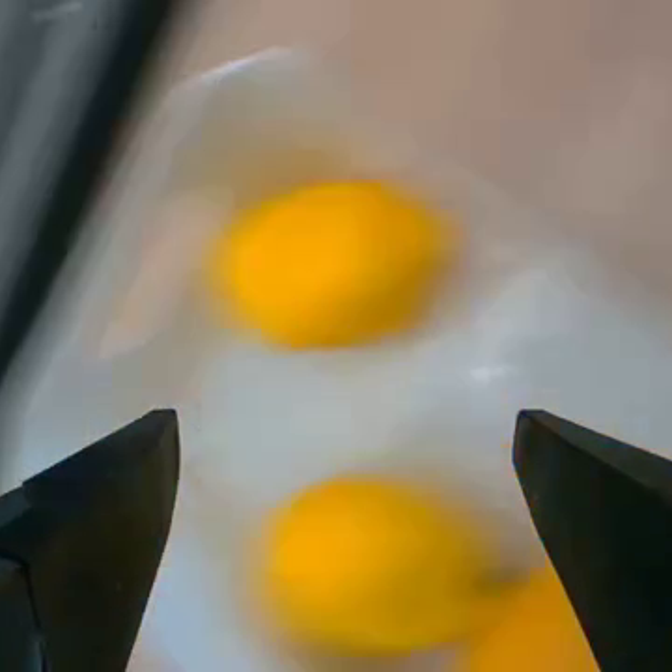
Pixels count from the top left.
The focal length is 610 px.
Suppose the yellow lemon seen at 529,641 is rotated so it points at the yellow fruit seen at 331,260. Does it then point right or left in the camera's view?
left
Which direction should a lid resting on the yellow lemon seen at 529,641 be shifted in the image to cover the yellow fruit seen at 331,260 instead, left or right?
left
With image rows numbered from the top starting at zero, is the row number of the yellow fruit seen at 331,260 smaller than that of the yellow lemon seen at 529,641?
yes
